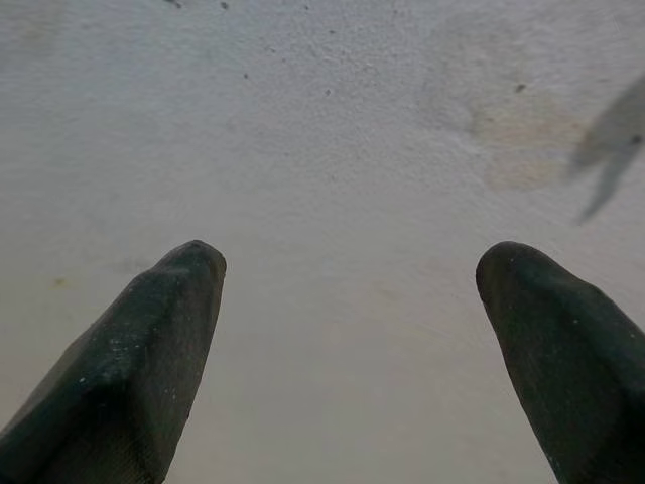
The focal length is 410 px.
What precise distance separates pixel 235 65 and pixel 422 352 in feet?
0.73

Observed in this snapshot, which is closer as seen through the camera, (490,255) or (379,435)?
(490,255)

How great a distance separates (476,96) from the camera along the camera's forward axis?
0.19 metres

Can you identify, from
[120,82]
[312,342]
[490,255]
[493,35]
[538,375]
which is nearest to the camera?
[538,375]

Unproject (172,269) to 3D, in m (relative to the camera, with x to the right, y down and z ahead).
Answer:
(-0.029, 0.007, 0.081)

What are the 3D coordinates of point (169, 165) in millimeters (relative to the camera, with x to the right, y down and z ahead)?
(-85, -39, 230)

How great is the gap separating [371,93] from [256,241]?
11.4 cm

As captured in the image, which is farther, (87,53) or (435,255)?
(435,255)

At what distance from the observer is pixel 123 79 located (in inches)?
8.04

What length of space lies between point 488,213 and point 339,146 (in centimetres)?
8.8

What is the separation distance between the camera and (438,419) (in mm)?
329

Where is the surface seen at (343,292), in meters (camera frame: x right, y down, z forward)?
(0.015, 0.038, 0.268)

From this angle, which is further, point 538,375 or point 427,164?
point 427,164

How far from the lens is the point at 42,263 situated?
0.958 ft

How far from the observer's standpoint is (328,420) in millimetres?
356

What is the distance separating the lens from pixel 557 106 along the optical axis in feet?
0.60

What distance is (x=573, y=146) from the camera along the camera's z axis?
0.19 metres

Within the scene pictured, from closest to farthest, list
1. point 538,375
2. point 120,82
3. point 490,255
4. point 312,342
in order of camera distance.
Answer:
point 538,375 → point 490,255 → point 120,82 → point 312,342

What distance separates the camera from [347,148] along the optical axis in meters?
0.21

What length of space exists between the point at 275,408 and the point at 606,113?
31.9cm

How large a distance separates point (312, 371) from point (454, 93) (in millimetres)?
228

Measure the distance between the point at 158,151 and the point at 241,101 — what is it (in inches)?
2.32

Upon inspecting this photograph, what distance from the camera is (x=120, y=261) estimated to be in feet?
0.92
